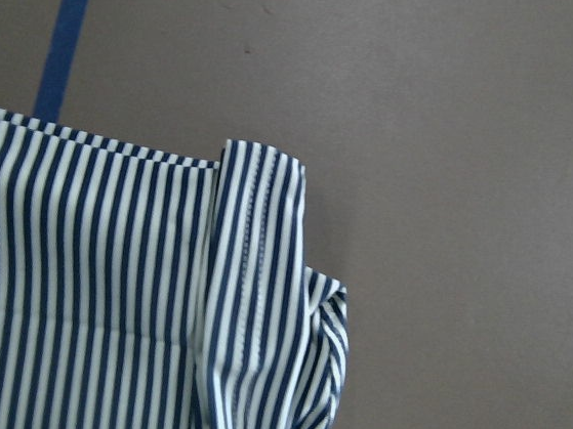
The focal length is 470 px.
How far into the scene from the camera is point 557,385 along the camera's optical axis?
23.6 cm

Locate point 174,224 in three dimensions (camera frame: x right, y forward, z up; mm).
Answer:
(-44, 186, -4)

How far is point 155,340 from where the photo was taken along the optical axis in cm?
18.4

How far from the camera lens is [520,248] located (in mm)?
236

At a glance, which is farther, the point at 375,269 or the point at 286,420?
the point at 375,269

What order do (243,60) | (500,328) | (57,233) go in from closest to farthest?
1. (57,233)
2. (243,60)
3. (500,328)

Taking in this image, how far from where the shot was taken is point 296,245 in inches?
7.52

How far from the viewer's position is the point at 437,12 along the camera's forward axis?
0.765 feet

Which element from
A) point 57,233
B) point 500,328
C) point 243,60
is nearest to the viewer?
point 57,233

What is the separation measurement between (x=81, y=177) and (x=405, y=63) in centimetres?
15.4

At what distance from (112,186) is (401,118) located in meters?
0.133

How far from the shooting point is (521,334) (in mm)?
233

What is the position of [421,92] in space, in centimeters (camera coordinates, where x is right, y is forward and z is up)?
(6.5, 22.8, 5.8)

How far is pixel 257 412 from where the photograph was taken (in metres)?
0.188

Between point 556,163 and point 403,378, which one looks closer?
point 403,378

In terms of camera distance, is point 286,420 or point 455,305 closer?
point 286,420

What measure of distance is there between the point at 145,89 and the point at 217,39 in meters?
0.039

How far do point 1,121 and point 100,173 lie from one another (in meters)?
0.042

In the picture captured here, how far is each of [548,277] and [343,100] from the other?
0.445 ft

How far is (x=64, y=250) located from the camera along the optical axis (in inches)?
6.99

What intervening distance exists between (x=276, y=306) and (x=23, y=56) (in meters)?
0.142

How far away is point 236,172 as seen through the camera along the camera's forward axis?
0.188 metres

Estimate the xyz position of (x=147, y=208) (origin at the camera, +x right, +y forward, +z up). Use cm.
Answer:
(-5.5, 18.4, 0.2)
